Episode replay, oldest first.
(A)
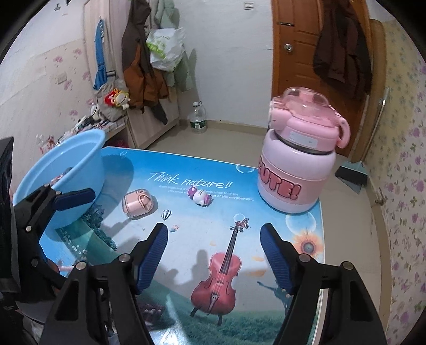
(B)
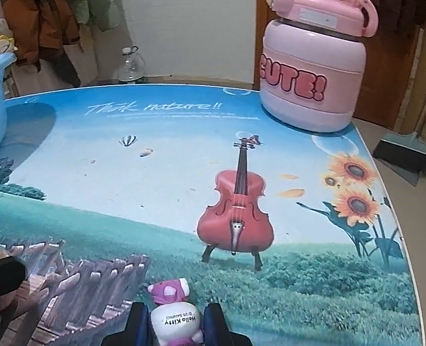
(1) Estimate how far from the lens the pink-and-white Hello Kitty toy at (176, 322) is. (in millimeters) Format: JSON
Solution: {"estimate_mm": 101}
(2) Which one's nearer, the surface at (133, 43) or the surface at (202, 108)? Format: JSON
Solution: {"estimate": "surface at (202, 108)"}
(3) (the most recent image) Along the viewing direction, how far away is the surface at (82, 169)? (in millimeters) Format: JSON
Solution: {"estimate_mm": 211}
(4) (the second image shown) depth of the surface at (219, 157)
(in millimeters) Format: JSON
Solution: {"estimate_mm": 226}
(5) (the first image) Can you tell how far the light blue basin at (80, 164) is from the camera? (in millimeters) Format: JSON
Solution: {"estimate_mm": 167}
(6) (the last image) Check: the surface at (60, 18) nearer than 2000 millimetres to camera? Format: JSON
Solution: {"estimate": true}
